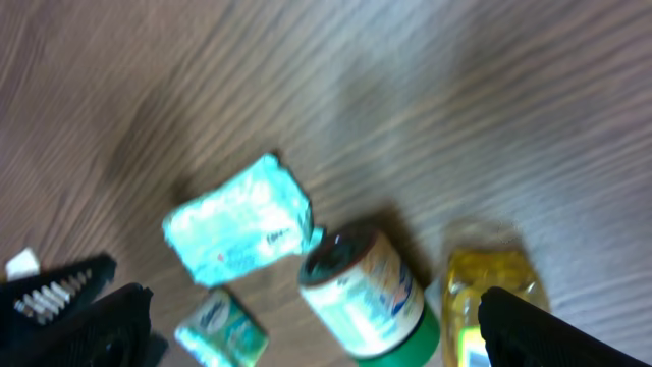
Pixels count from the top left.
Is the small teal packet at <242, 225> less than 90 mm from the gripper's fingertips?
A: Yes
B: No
B
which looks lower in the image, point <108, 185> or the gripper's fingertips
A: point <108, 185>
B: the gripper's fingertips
B
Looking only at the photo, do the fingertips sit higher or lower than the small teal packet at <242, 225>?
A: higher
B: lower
B
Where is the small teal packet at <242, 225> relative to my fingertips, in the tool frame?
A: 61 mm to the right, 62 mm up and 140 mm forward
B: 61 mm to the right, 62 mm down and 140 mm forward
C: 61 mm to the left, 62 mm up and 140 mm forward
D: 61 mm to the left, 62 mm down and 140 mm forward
D
